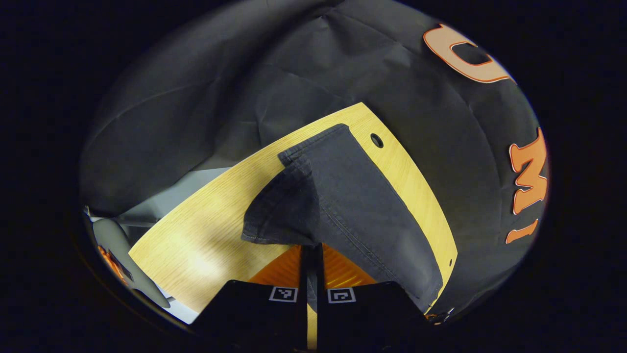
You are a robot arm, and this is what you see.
Query: Depth of the jeans at (352, 206) from the viewer?
a. 128 centimetres
b. 63 centimetres
c. 31 centimetres
d. 260 centimetres
Result: c
Query: Is the point at (395, 102) out past 70 centimetres from the camera?
a. No
b. Yes
Result: a
Query: Is the distance from the camera to the point at (426, 208) smaller than the distance from the camera to the point at (422, 269)?
a. No
b. Yes
Result: a
Query: Would you say the point at (374, 110) sits under 100 centimetres away from the camera?
a. No
b. Yes
Result: b
Query: Tell me the distance from the camera to the point at (357, 78).
a. 31 centimetres
b. 48 centimetres
c. 20 centimetres
Result: b
